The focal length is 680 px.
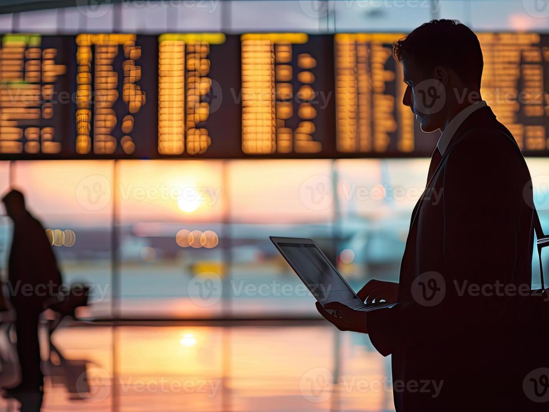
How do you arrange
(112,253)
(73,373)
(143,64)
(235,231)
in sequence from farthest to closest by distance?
(235,231) > (112,253) > (143,64) > (73,373)

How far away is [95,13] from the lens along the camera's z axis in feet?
29.1

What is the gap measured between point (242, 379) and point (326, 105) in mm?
2804

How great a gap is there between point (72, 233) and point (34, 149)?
32513 mm

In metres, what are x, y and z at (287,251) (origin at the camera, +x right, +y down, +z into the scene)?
(0.02, 0.08, 1.26)

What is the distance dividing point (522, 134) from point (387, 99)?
4.78ft

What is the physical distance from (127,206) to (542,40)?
6.28 meters

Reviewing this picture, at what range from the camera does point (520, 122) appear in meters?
6.82

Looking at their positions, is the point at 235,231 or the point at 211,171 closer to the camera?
the point at 211,171

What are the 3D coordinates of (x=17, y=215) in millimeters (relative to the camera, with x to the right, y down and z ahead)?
(-1660, 64, 4448)

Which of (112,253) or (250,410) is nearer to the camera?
(250,410)

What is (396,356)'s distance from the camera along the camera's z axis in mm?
1067

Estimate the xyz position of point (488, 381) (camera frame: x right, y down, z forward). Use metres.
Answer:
(0.31, 0.26, 0.99)

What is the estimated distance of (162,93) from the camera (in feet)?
21.6

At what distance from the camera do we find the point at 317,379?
15.9 ft

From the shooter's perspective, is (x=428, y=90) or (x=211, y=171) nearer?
(x=428, y=90)

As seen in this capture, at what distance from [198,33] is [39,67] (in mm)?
1561

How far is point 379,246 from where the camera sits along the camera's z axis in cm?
1941

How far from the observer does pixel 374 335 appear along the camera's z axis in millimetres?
986

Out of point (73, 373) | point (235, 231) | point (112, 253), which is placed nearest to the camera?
point (73, 373)

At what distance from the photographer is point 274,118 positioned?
6565mm

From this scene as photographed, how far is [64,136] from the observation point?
21.5 ft

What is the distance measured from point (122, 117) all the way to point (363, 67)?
2380 mm
